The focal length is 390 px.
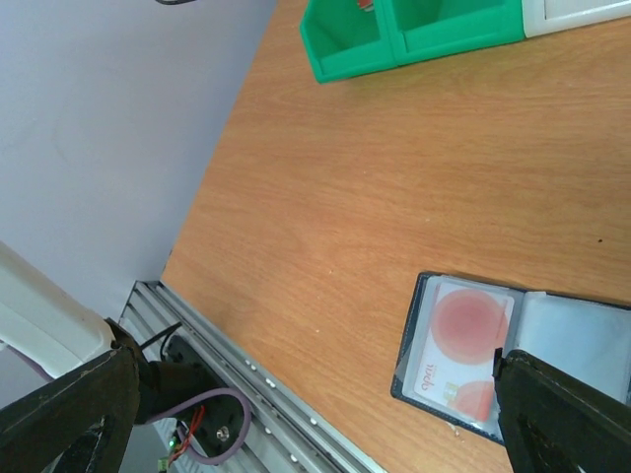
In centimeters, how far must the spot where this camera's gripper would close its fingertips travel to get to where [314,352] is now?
29.9

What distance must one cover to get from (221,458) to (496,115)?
16.87 inches

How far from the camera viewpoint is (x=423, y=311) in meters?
0.305

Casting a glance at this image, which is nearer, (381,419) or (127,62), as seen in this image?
(381,419)

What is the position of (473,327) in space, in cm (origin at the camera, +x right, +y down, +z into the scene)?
(11.4, 6.6, 27.3)

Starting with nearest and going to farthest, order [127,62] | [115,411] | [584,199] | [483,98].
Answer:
[115,411] < [584,199] < [483,98] < [127,62]

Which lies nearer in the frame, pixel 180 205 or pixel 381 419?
pixel 381 419

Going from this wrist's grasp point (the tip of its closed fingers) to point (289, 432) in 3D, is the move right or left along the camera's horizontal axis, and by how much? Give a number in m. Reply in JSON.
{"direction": "left", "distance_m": 0.023}

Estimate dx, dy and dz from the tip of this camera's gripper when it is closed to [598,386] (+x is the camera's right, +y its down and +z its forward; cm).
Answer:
(16.0, 5.2, 11.9)

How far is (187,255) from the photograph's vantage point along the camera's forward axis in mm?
624

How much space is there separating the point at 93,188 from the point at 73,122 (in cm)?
10.7

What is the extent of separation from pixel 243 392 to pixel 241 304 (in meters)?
0.107

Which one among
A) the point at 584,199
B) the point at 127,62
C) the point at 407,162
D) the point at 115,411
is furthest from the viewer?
the point at 127,62

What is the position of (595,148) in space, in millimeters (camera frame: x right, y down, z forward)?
(197, -60, 267)

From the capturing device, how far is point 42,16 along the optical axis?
1.792 feet

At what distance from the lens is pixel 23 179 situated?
0.577 m

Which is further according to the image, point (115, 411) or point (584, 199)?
point (584, 199)

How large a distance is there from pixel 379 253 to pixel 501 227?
0.365 feet

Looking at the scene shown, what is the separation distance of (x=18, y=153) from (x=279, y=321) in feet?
1.552

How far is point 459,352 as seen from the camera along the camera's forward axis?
275 millimetres

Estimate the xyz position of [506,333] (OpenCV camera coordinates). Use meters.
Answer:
(0.130, 0.067, 0.258)

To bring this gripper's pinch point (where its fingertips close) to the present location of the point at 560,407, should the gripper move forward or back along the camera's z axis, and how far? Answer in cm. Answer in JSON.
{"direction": "back", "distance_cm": 2.6}

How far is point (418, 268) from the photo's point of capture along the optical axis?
13.09 inches

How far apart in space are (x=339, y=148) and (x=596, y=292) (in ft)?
0.956

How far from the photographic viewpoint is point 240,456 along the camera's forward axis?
40.2cm

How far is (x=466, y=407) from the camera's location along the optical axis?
0.261 metres

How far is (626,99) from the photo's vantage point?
0.263 metres
